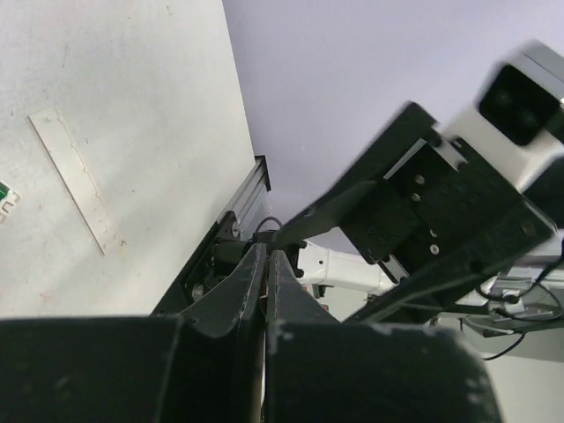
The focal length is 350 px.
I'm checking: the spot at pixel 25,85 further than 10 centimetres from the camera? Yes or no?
Yes.
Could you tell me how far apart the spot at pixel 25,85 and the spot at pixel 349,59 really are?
~52.5 centimetres.
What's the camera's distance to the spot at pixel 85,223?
~33.8 centimetres.
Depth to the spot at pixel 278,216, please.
~89.8 centimetres.
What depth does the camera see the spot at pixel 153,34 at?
~43.1 centimetres.
